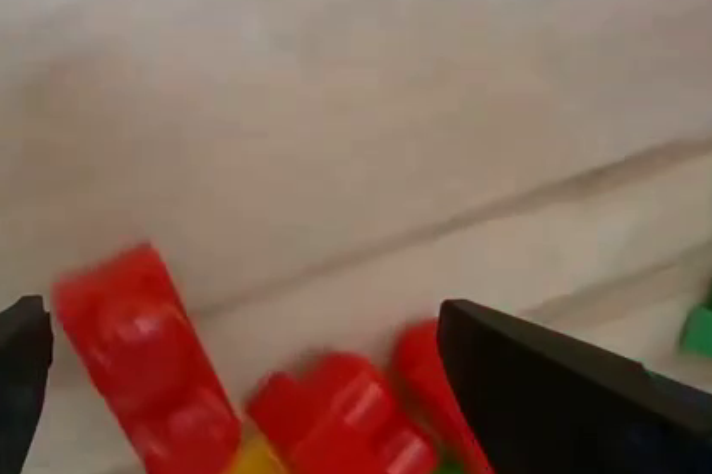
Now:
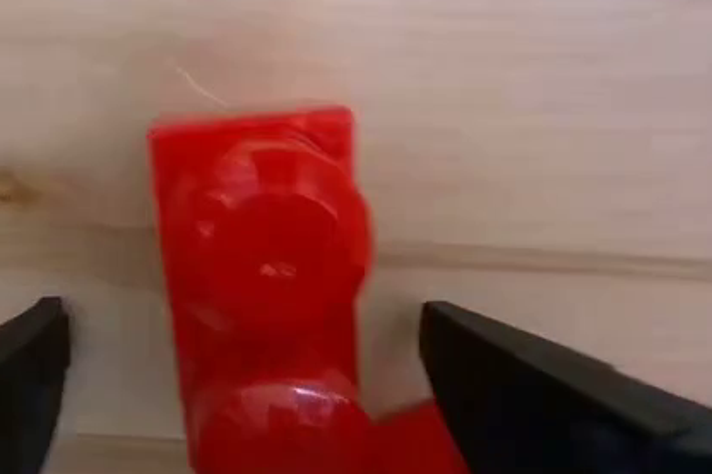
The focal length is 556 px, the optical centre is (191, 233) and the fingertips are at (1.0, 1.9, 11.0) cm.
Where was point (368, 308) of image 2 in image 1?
[213, 339]
